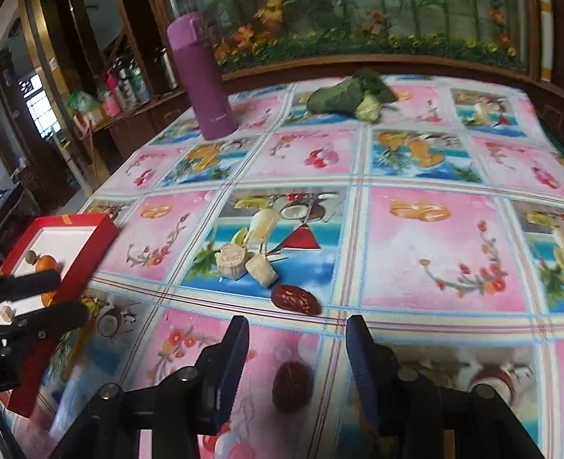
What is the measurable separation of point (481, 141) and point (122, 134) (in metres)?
1.797

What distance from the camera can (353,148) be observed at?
313 mm

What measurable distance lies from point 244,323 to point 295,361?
5.6 centimetres

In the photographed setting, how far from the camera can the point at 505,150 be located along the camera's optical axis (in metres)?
0.263

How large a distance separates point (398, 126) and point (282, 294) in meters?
0.310

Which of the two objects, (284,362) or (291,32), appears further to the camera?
(291,32)

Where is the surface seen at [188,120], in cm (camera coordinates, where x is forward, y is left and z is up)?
(56.9, 21.7, 25.4)

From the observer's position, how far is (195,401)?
6.7 centimetres

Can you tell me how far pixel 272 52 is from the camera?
112.9cm

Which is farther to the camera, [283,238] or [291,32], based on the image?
[291,32]

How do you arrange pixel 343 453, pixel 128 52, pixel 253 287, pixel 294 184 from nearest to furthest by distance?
1. pixel 343 453
2. pixel 253 287
3. pixel 294 184
4. pixel 128 52

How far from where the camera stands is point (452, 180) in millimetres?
235

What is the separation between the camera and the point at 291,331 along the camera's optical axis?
16.2 centimetres

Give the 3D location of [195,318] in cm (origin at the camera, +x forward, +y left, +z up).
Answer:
(18.5, 6.4, -6.4)

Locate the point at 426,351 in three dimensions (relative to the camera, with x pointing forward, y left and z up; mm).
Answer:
(130, -83, -69)

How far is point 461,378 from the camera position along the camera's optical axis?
0.362 feet

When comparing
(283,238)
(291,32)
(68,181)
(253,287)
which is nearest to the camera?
(253,287)

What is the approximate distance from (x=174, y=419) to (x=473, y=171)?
1.064ft

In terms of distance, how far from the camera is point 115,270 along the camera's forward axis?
25.1 cm

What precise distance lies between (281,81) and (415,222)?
1.194 metres

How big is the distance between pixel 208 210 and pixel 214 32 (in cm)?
135.6

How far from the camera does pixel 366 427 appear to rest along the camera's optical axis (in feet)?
0.354
